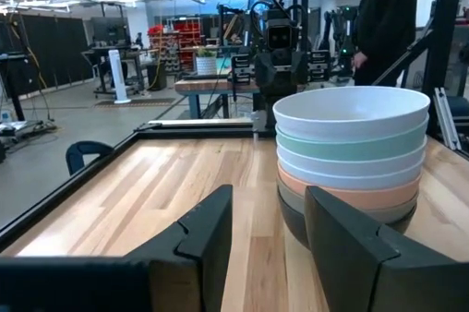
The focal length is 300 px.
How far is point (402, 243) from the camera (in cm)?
6.6
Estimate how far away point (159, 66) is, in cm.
494.0
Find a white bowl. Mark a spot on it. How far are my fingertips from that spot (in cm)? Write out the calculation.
Where the fingertips would meet: at (274, 200), depth: about 11.0 cm
White bowl: at (362, 113), depth: about 36.0 cm
Ahead = object depth - fingertip depth = 36.0 - 11.0 = 25.0 cm
Right of the fingertips: about 12.9 cm
Down from the fingertips: about -6.2 cm
Straight-line distance = sqrt(ahead^2 + right^2 + down^2) = sqrt(25.0^2 + 12.9^2 + (-6.2)^2) = 28.8 cm
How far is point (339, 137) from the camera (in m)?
0.23
